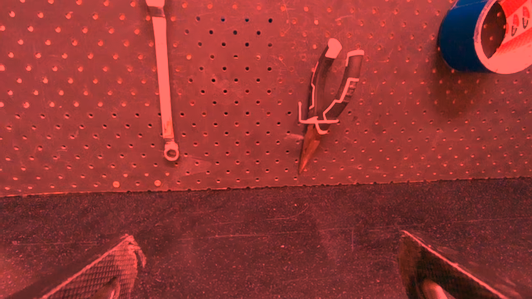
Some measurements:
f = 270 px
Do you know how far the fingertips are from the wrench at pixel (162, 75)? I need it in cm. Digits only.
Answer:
25.3
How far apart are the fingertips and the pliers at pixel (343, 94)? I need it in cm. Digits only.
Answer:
22.6
